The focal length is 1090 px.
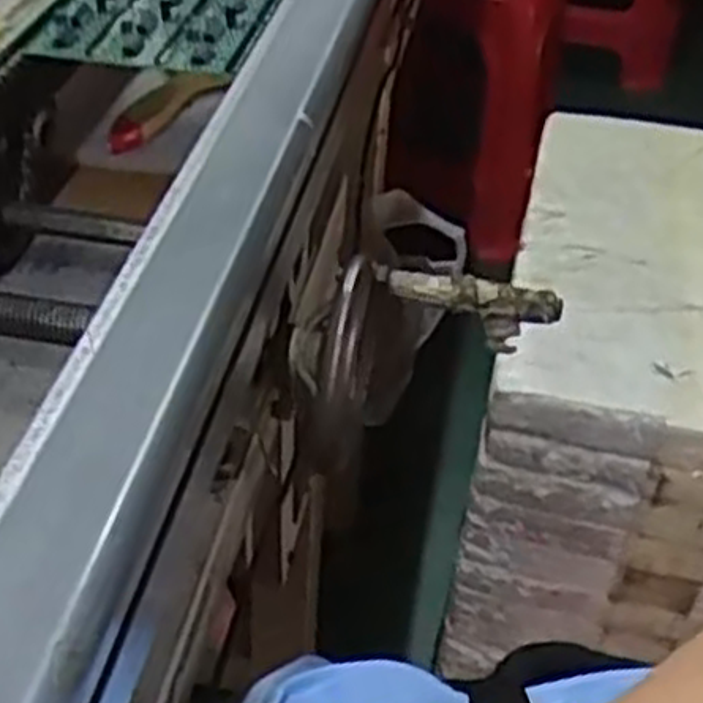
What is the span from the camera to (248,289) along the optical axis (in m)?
0.420

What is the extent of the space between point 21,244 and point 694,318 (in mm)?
513

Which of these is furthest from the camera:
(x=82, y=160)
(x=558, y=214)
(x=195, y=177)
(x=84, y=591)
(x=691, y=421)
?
(x=558, y=214)

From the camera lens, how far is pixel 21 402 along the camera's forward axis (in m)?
0.511

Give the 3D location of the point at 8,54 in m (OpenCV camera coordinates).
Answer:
(-0.179, -0.155, 0.562)

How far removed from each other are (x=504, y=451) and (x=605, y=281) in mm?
176

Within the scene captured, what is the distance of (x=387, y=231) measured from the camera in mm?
999

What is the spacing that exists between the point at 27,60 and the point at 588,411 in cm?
43.2

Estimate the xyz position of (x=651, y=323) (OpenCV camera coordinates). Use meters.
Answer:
(0.226, -0.021, 0.840)

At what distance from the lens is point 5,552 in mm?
291

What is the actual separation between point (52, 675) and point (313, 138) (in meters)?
0.315

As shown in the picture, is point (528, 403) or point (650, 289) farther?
point (650, 289)

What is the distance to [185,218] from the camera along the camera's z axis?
17.03 inches

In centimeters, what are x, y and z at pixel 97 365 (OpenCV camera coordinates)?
(-8.4, 0.5, 35.6)

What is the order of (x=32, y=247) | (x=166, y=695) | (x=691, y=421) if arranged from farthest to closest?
(x=691, y=421) > (x=32, y=247) > (x=166, y=695)

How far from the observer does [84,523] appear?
0.300 m

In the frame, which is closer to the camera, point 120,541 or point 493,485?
point 120,541

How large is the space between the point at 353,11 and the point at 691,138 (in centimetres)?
54.2

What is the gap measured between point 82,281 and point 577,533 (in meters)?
0.430

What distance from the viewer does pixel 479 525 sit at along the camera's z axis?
856mm

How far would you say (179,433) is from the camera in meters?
0.342

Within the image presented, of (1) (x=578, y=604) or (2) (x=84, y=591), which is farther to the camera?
(1) (x=578, y=604)

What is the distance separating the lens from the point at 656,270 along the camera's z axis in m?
0.904
